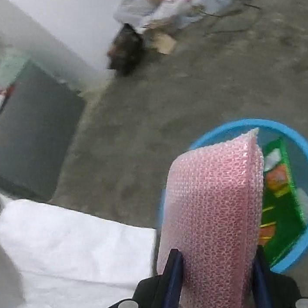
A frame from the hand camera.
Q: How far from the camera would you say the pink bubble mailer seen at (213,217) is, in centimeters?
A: 9.8
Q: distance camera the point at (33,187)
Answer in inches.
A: 45.9
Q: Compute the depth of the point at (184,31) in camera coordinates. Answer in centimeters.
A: 114.5
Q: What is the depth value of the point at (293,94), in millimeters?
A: 605
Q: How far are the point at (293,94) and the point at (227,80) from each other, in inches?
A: 9.2
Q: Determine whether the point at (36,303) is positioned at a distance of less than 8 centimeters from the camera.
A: nope
